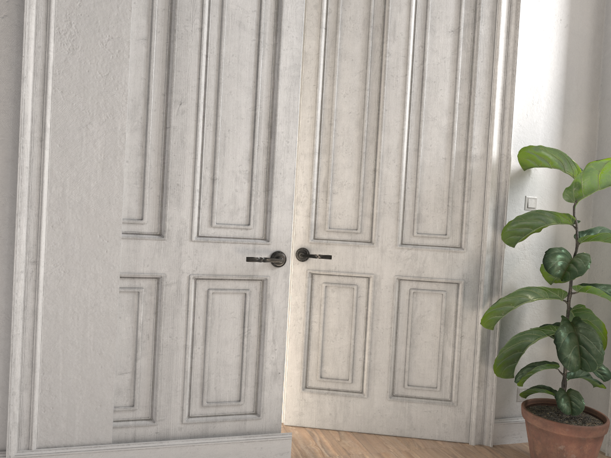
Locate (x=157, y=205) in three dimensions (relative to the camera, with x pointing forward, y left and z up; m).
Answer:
(2.42, 0.68, 0.13)

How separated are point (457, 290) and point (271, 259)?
3.65ft

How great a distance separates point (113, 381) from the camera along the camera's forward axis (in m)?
2.36

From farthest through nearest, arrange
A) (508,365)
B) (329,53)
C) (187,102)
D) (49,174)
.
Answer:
(329,53) > (508,365) > (187,102) > (49,174)

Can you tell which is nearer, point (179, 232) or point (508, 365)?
point (179, 232)

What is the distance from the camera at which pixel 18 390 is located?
2230 millimetres

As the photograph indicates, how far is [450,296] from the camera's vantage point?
115 inches

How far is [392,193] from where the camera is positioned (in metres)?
2.94

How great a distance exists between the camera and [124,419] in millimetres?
2411

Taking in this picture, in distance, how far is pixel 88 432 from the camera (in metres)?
2.34

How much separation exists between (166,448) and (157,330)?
21.1 inches

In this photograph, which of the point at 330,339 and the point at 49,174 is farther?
the point at 330,339

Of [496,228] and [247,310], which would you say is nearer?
[247,310]

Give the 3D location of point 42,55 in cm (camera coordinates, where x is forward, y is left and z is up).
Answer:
(222, 110, 75)

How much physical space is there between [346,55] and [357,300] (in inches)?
54.5

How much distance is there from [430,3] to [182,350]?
2248mm

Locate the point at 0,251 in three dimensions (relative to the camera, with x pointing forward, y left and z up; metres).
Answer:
(2.21, 1.27, -0.07)

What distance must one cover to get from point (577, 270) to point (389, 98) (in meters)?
1.31

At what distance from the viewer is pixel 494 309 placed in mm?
2649

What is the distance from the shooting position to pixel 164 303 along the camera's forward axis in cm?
243

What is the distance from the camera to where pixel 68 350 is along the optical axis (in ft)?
7.54

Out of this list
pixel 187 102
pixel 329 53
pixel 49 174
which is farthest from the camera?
pixel 329 53

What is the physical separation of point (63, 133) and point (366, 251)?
163cm
